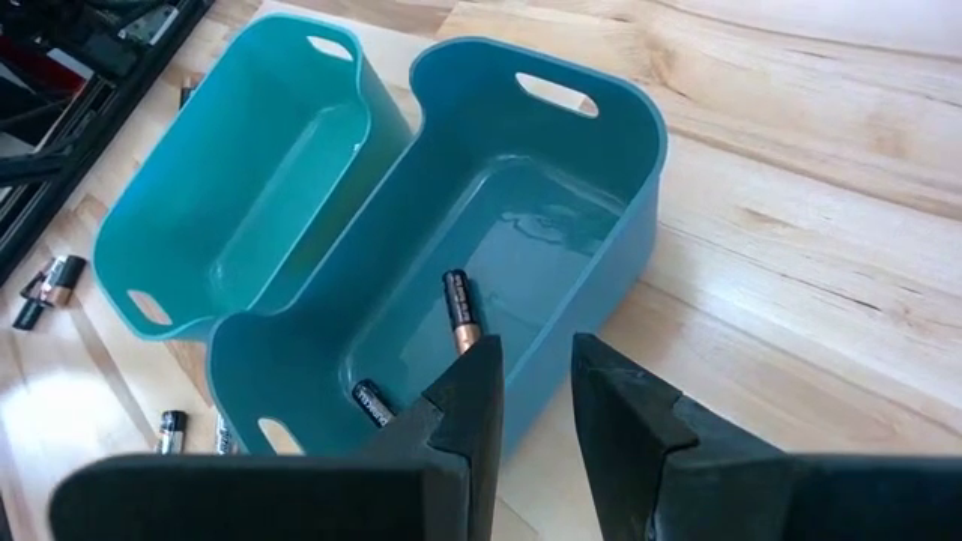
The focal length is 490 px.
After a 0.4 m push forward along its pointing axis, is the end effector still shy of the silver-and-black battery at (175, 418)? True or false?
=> false
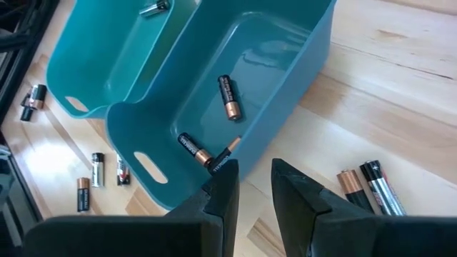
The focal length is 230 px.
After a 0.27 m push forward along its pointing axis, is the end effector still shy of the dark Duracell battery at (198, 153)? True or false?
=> false
